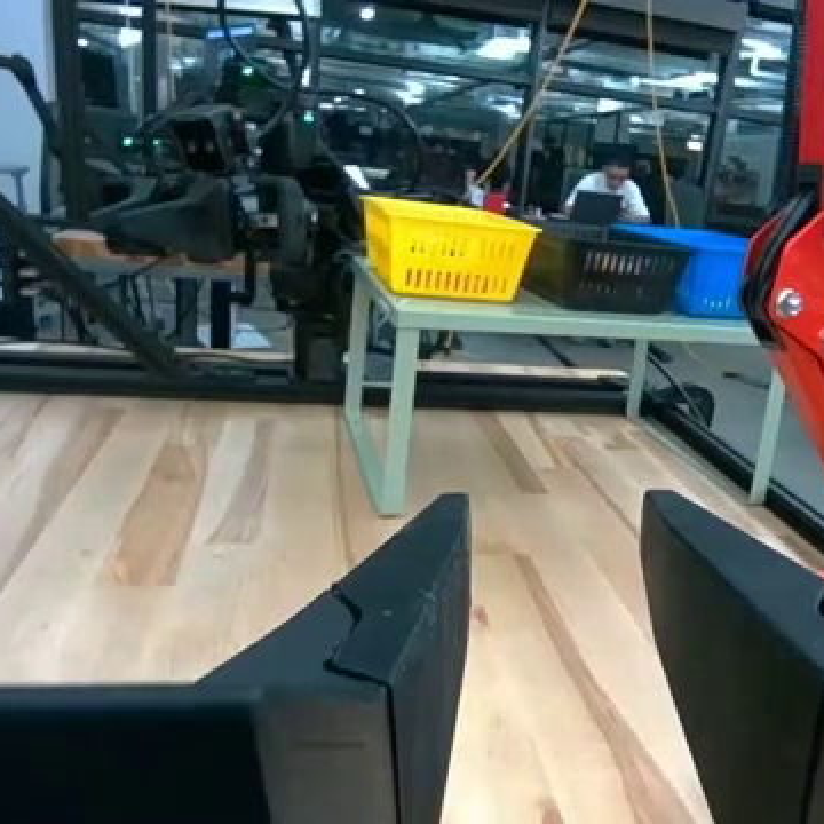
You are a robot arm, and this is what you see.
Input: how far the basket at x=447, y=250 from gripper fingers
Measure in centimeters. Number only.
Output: 43.4
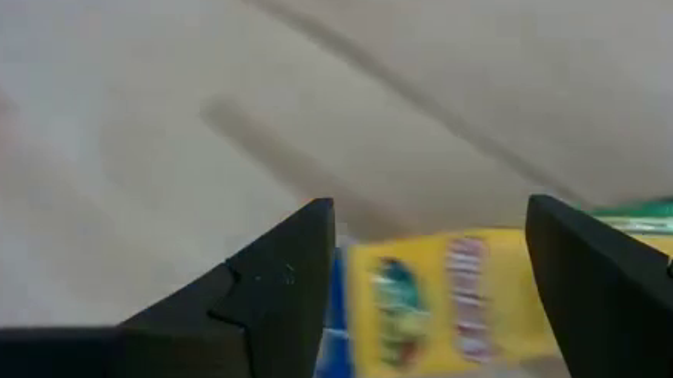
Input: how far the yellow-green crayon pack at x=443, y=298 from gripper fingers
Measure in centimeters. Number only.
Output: 2.8
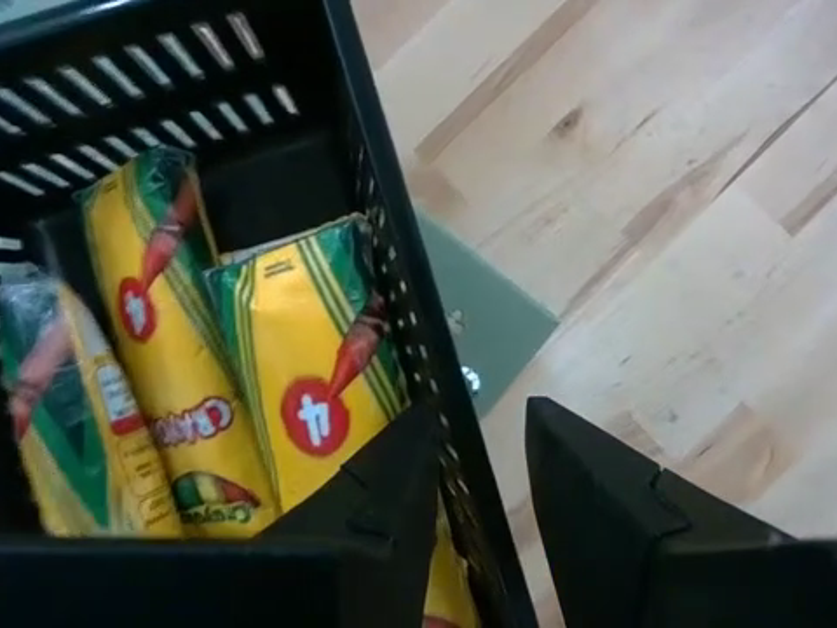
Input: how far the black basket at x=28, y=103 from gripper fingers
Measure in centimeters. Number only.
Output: 17.3
